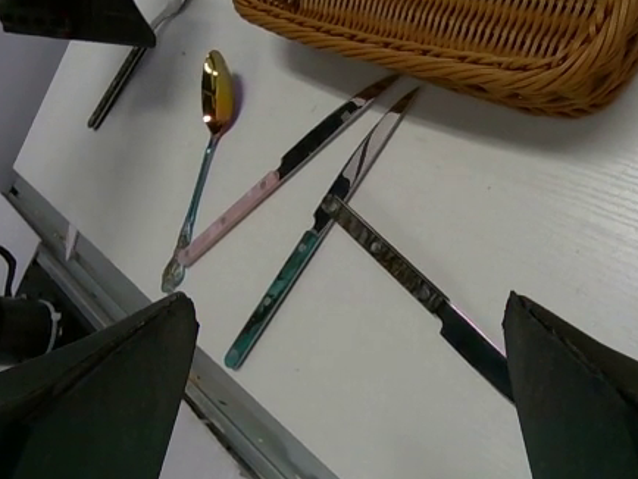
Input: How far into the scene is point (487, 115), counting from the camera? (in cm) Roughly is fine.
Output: ~34 cm
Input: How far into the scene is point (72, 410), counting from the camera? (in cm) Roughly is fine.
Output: ~9 cm
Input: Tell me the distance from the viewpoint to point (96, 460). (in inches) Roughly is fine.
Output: ~4 in
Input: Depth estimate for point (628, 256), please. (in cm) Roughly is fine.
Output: ~27 cm
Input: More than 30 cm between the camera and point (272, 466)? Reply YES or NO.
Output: YES
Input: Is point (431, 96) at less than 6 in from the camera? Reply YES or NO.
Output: NO
